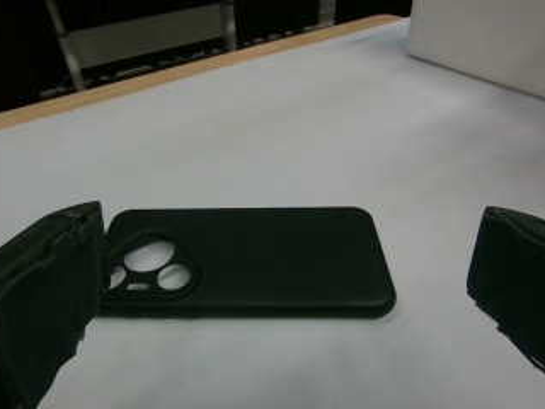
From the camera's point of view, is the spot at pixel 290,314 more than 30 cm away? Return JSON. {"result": false}
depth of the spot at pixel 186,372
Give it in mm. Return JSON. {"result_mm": 166}
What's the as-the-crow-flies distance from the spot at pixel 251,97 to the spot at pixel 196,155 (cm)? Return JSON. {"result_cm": 11.8}
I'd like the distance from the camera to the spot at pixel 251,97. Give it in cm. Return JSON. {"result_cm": 38.9}
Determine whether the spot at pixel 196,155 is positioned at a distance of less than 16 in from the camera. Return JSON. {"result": true}
